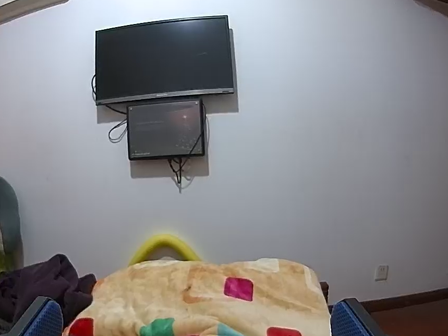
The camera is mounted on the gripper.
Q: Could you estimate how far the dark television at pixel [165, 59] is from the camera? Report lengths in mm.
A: The depth is 1517 millimetres.
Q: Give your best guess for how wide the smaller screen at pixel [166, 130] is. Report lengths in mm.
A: I'd put it at 380 millimetres.
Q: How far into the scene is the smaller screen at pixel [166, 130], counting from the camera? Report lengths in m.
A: It's 1.570 metres away.
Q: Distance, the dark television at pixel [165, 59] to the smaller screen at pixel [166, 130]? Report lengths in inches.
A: Best guess: 15.0 inches.
